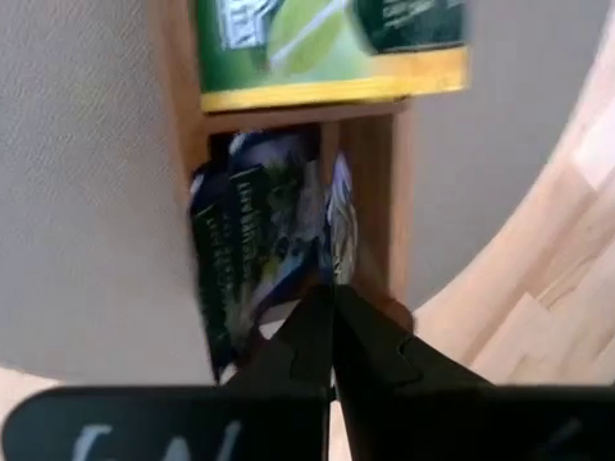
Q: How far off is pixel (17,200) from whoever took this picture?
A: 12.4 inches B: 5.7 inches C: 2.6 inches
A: B: 5.7 inches
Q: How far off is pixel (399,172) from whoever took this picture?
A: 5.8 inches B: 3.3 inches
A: A: 5.8 inches
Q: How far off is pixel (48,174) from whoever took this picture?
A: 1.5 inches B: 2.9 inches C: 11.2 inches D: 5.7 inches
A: D: 5.7 inches
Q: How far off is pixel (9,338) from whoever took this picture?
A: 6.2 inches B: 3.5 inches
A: A: 6.2 inches
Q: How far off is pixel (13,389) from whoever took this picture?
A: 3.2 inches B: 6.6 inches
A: B: 6.6 inches
